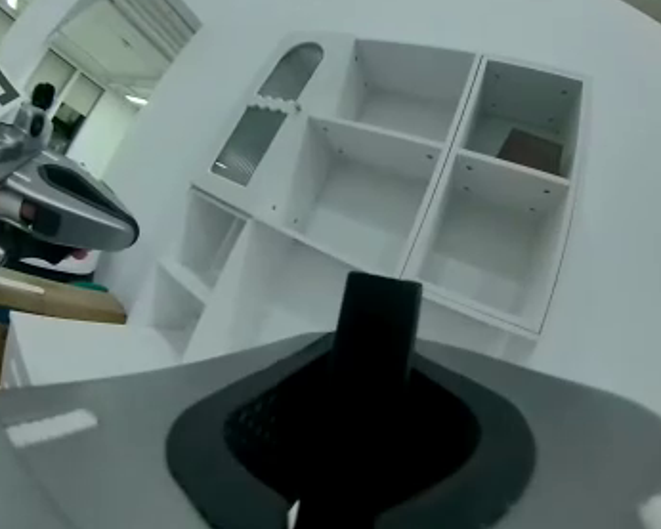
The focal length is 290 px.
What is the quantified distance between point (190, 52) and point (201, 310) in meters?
1.741

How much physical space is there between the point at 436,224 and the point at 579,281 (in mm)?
442

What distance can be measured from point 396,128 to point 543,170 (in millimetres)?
526

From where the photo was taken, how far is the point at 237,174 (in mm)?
793

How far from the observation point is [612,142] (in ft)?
1.985

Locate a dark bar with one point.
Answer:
[373,354]

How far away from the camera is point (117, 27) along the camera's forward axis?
2.391 meters

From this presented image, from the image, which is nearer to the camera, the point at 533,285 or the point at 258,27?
the point at 533,285

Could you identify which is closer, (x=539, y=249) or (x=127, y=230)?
(x=127, y=230)

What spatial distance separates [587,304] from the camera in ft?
2.003

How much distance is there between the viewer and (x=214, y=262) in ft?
3.456

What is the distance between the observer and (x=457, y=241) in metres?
0.766

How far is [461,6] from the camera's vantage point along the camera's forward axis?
86.5 cm

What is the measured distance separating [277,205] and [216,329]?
0.388 metres

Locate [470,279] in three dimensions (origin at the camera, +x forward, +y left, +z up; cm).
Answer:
(74.0, -37.8, -5.3)

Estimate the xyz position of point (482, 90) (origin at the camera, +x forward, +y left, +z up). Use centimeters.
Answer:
(62.8, -41.7, 46.5)

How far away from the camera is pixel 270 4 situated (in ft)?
4.453

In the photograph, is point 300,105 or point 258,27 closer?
point 300,105
